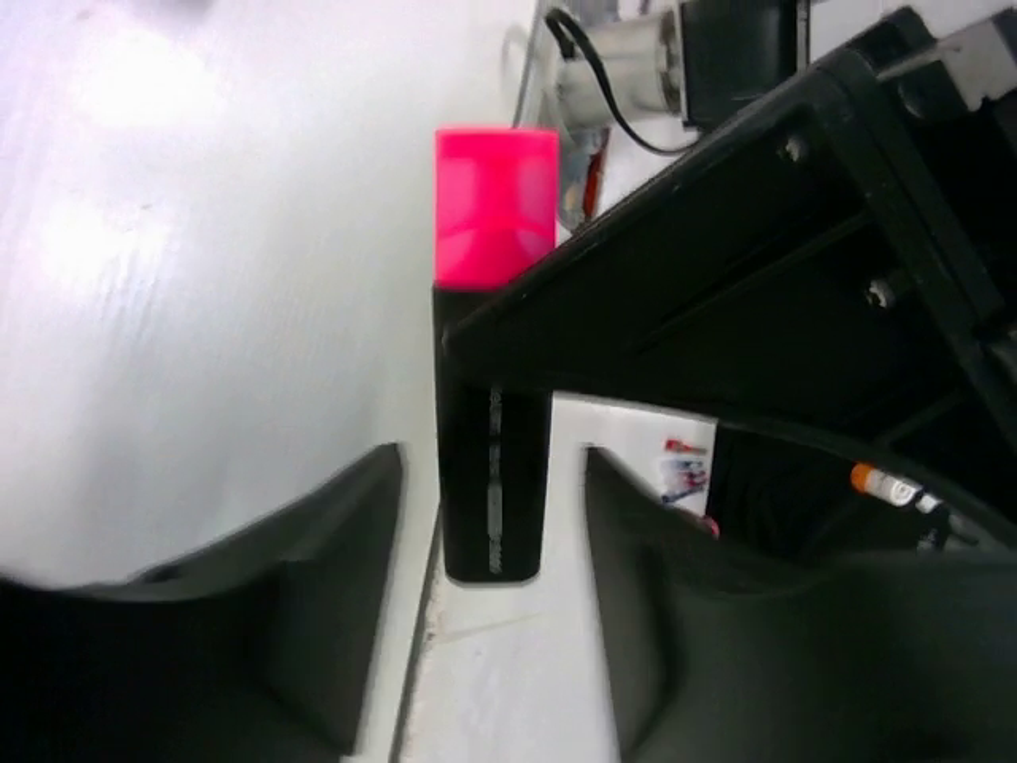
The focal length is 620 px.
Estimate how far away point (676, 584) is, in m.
0.067
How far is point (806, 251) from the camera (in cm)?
10.9
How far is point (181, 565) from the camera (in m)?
0.077
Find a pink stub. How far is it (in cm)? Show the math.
Location: (496, 175)
Edges: (495, 288), (497, 129)
Apparent size = sqrt((497 - 495)^2 + (288 - 129)^2) = 159 px
True size ≈ 3.3 cm
Depth = focal length * true size / apparent size = 620 * 3.3 / 159 = 12.9 cm
